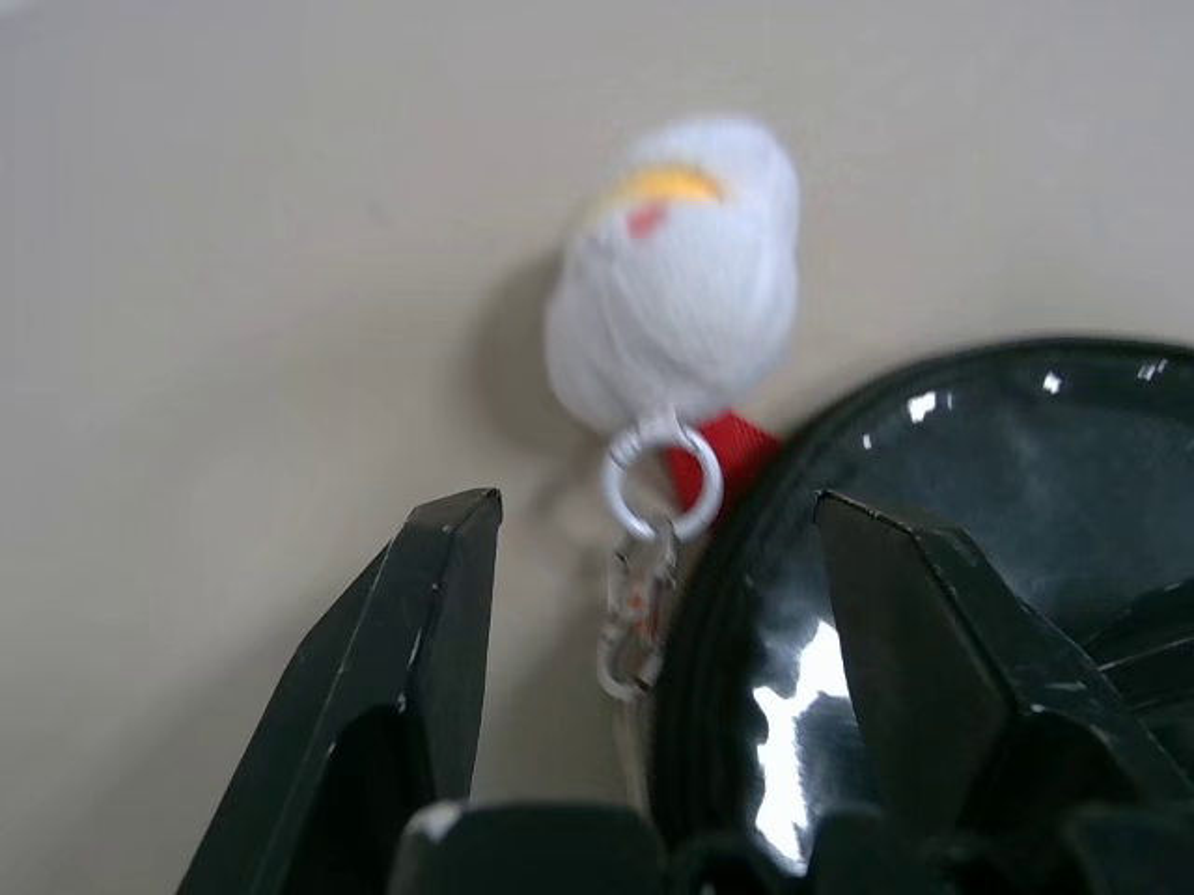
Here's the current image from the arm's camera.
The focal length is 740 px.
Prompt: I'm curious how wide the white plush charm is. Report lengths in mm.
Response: 42 millimeters

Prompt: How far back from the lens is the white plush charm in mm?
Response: 123 millimeters

